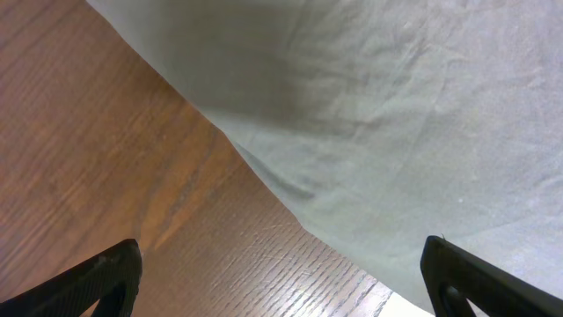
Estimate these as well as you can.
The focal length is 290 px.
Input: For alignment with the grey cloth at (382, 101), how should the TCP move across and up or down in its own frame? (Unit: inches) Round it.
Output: Move 3in right and 1in up.
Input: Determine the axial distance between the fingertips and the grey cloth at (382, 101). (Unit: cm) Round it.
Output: 11cm ahead.
